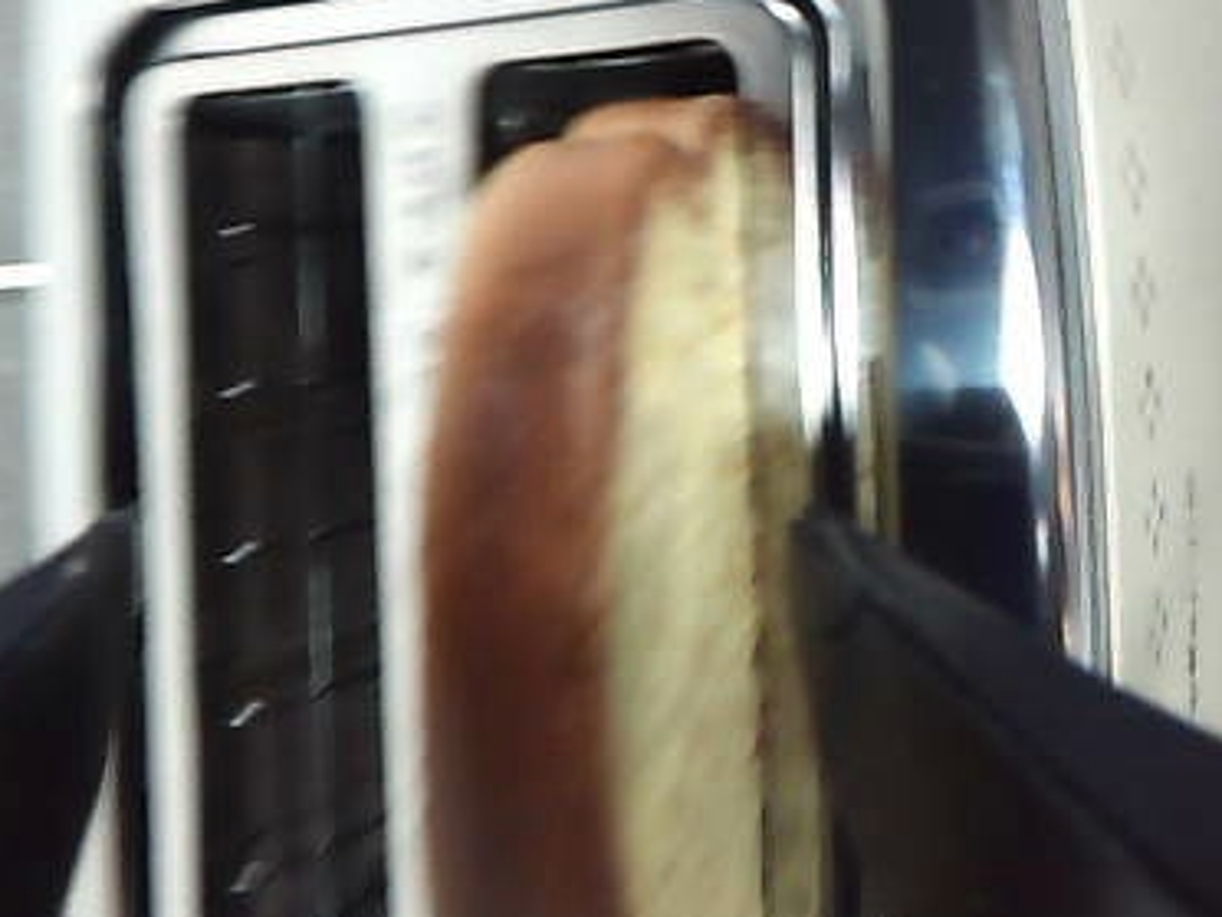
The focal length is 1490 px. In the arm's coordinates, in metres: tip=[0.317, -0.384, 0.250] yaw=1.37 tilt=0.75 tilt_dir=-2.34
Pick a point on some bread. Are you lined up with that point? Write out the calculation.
Bread: pixel (622, 583)
Where the gripper would land if it went straight down: (603, 526)
Gap right in the image ≈ 0.001 m
Gap up in the image ≈ -0.006 m
Image right, in the arm's axes = (cos(yaw), sin(yaw)) = (cos(1.37), sin(1.37)) = (0.199, 0.980)
Image up, in the arm's axes = (-sin(yaw), cos(yaw)) = (-0.980, 0.199)
Move = gap right * image right + gap up * image up = 0.001 * (0.199, 0.980) + (-0.006) * (-0.980, 0.199) = (0.006, 0.000) m
Target = tip + move = (0.317, -0.384) + (0.006, 0.000) = (0.323, -0.384) m
Length of the move = sqrt(0.006^2 + 0.000^2) = 0.006 m
Lined up (within 0.02 m)? 0.006 < 0.02, so yes
